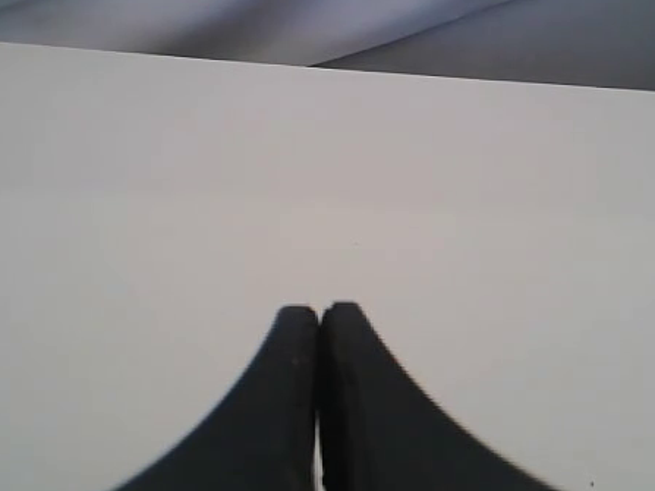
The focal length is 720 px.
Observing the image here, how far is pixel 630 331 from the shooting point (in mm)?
409

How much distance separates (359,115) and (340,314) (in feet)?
1.687

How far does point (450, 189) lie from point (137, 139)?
24.6 cm

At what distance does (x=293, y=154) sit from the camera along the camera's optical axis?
21.74 inches

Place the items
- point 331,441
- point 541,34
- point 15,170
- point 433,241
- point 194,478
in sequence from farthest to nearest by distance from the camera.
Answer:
point 541,34
point 15,170
point 433,241
point 331,441
point 194,478

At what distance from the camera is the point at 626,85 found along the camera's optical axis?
3.129 feet

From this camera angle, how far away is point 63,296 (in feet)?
1.349

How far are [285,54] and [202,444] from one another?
0.918 meters

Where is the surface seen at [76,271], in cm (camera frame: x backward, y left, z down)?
(-42.8, 14.8, 1.5)

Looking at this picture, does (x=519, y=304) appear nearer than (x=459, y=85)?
Yes

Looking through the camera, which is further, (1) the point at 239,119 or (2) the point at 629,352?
(1) the point at 239,119

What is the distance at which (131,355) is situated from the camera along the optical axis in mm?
377

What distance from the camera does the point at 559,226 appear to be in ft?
1.605

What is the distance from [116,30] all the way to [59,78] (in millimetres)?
326

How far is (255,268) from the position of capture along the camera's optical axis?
0.438 meters

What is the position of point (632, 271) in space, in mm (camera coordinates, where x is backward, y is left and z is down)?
(-453, -187, 16)

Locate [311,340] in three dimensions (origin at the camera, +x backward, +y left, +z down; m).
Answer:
(-0.102, 0.002, 0.013)

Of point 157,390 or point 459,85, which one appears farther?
point 459,85

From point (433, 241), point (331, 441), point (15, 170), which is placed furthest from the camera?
point (15, 170)

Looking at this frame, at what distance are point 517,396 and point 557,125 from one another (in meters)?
0.316

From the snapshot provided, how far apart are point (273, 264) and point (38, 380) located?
0.147m

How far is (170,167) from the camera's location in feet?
1.733

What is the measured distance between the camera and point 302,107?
618mm
